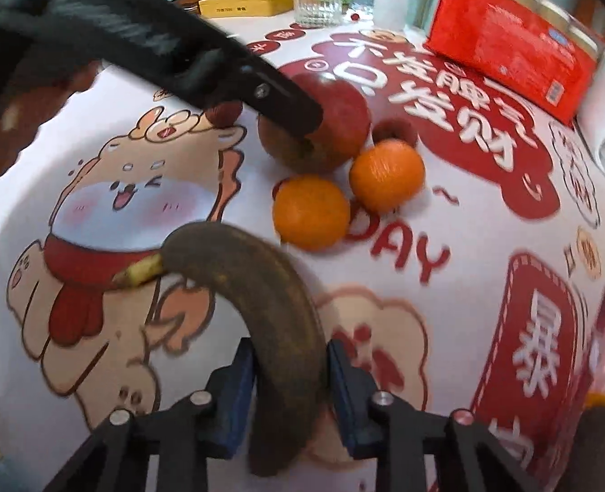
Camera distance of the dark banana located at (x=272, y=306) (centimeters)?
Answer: 10.7
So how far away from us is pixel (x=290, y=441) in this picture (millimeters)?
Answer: 95
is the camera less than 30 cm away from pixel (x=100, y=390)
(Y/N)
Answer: Y
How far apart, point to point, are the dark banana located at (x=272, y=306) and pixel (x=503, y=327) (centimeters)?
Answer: 13.8
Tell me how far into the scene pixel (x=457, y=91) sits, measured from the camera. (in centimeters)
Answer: 25.2
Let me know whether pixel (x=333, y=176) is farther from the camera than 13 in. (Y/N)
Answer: N
